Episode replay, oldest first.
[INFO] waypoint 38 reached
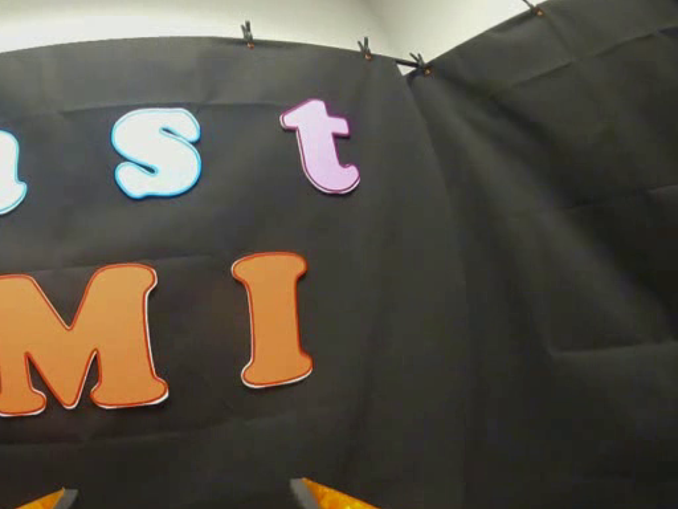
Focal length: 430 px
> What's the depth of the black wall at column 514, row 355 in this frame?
Around 1.113 m.
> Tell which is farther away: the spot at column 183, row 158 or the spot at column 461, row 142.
The spot at column 461, row 142.
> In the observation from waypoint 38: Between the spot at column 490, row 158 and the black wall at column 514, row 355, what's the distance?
Around 0.651 m.
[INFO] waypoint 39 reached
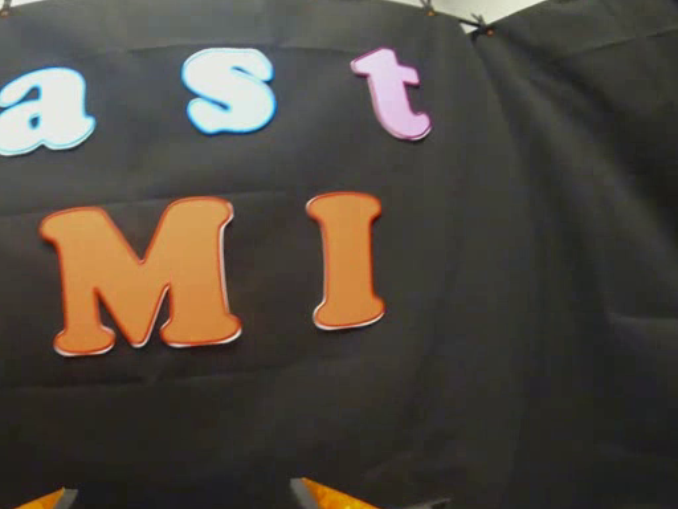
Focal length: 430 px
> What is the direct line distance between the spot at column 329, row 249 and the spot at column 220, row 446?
Around 0.521 m.
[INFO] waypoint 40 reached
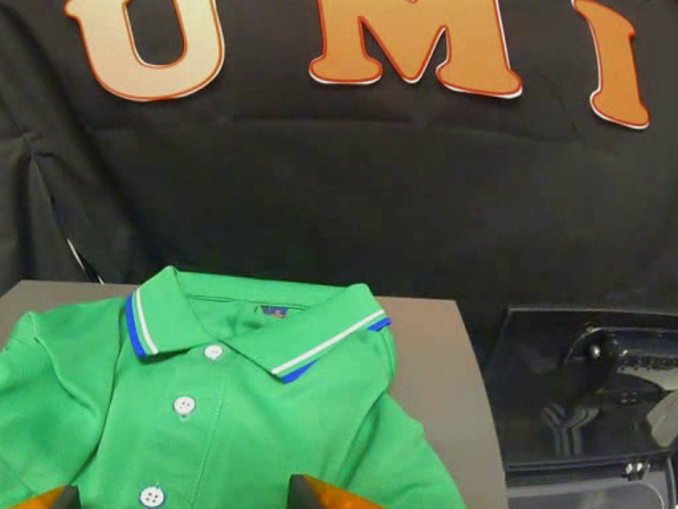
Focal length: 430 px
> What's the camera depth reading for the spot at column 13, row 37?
Around 0.551 m.
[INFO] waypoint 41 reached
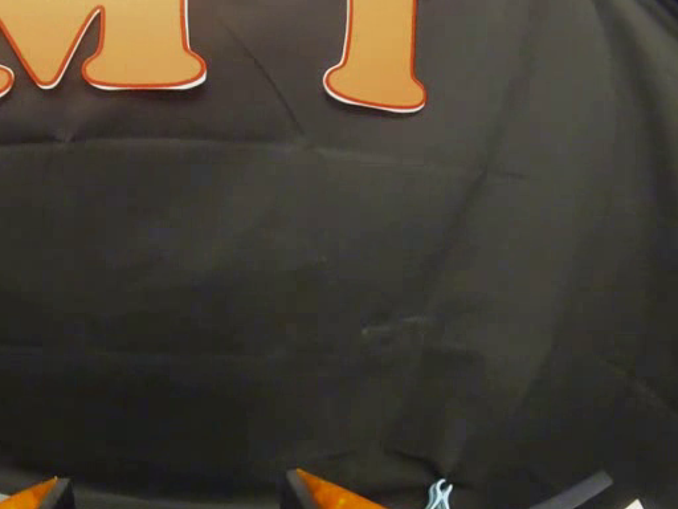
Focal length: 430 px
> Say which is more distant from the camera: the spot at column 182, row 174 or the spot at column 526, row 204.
The spot at column 526, row 204.
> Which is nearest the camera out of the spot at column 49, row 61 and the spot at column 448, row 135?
The spot at column 49, row 61.
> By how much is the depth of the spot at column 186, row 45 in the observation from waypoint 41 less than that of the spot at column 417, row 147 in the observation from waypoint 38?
0.821 m.
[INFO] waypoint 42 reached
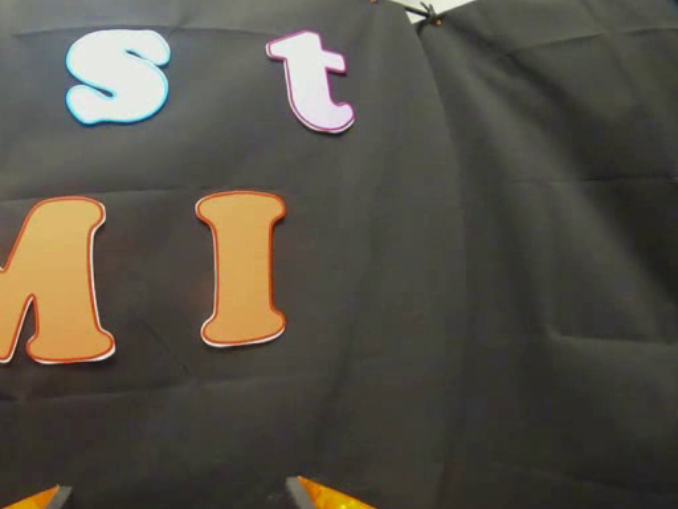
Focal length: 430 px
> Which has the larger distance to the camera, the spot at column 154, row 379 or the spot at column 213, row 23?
The spot at column 213, row 23.
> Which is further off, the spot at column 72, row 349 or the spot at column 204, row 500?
The spot at column 204, row 500.
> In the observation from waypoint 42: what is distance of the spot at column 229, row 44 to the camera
Around 0.821 m.
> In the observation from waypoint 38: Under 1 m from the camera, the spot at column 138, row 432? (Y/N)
Y.
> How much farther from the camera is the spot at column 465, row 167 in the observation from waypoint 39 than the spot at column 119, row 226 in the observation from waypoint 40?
0.300 m.
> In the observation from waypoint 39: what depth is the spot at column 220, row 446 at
Around 0.772 m.
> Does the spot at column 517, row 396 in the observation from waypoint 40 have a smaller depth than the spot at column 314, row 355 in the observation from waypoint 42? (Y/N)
N.
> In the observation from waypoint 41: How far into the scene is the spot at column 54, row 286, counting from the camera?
Around 0.523 m.
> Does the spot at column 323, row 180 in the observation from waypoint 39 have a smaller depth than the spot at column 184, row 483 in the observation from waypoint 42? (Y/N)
N.
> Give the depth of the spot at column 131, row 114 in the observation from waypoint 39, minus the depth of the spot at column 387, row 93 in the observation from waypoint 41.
0.158 m.
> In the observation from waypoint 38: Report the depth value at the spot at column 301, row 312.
Around 0.945 m.
